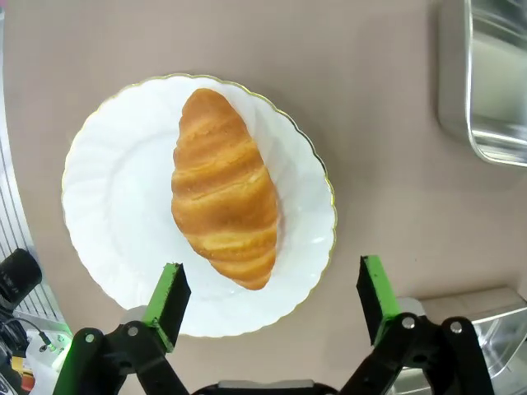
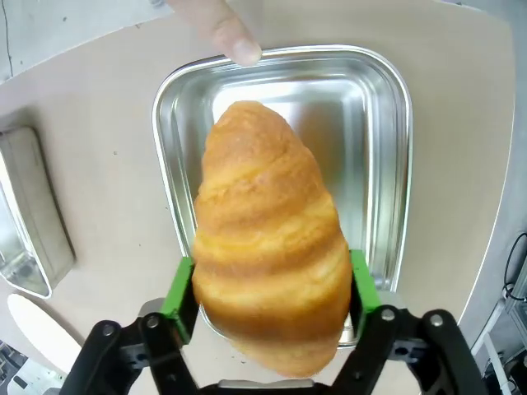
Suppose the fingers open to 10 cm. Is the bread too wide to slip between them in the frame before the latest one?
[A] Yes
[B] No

[B] No

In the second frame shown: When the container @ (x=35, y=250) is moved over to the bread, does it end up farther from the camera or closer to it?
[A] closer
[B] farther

[A] closer

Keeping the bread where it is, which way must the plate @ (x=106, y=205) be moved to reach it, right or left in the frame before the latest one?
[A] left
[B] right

[B] right

